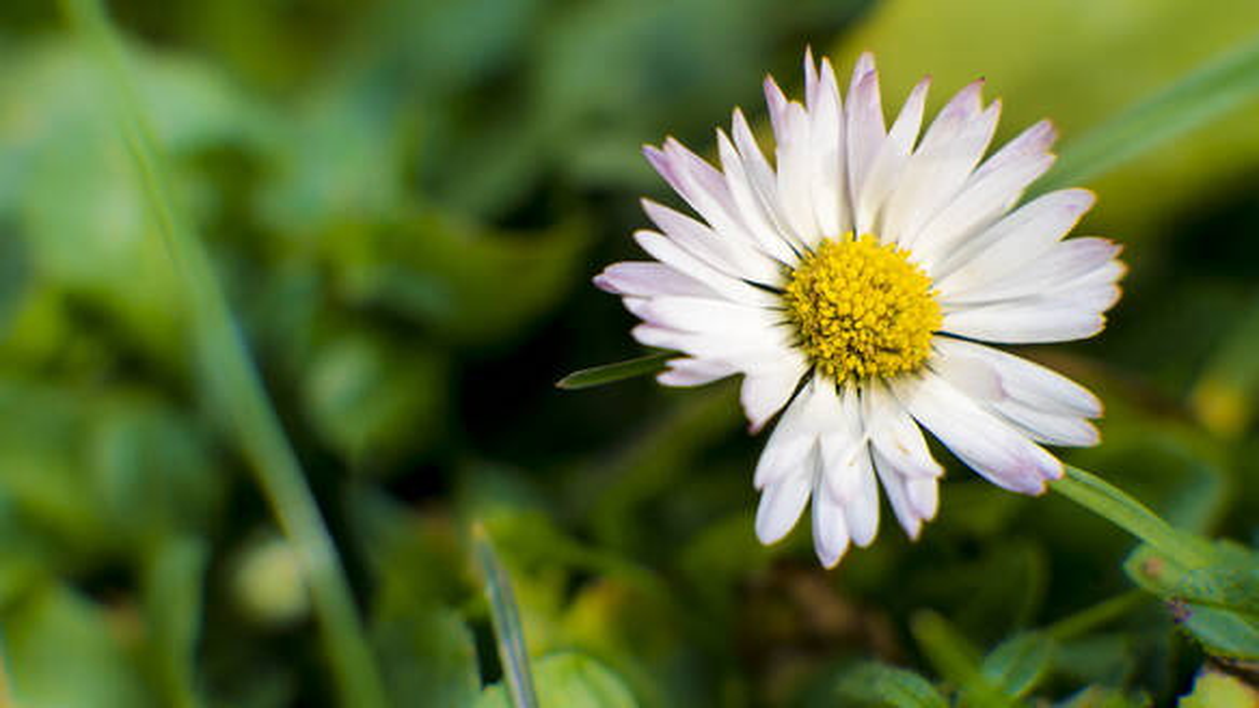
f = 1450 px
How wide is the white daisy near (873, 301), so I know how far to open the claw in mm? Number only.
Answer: 24
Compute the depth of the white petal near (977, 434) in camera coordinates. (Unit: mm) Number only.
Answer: 66
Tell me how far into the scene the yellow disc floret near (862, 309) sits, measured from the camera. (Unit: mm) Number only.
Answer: 69
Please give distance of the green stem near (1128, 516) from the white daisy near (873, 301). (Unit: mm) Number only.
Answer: 15
